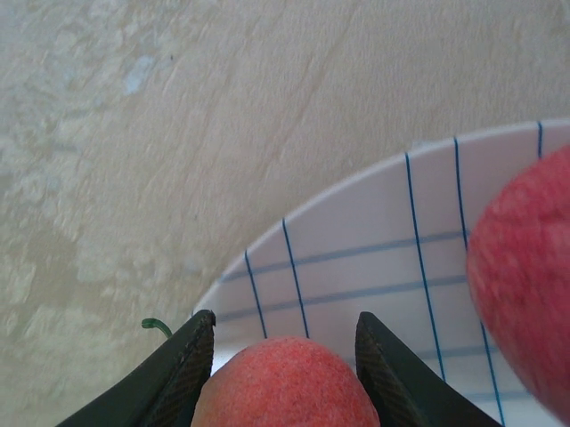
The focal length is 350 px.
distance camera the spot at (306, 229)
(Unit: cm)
9.8 cm
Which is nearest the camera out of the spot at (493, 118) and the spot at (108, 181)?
the spot at (493, 118)
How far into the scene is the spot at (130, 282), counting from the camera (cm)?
12.2 cm
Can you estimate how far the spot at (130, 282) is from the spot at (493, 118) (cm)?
12.7 cm
